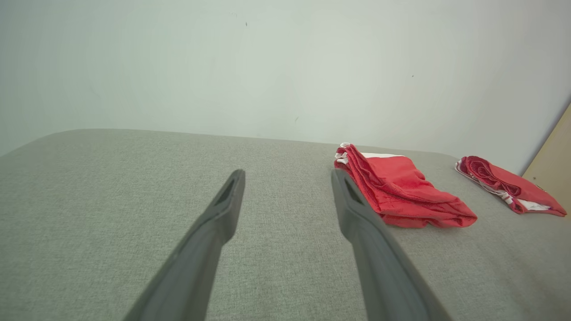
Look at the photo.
Estimate how far from the lens point <72, 286> is.
Estimated at 0.159 m.
delta depth point <272, 52> vs point <413, 158>?
It's 0.087 m farther away.
Q: distance between point <524, 157> and point <72, 286>?
Roughly 1.543 m in a straight line.
Where along the depth axis is point <331, 261>, counting from the camera?
It's 0.220 m away.
Point <399, 131> and point <272, 52>: distance?
I get 0.538 m.
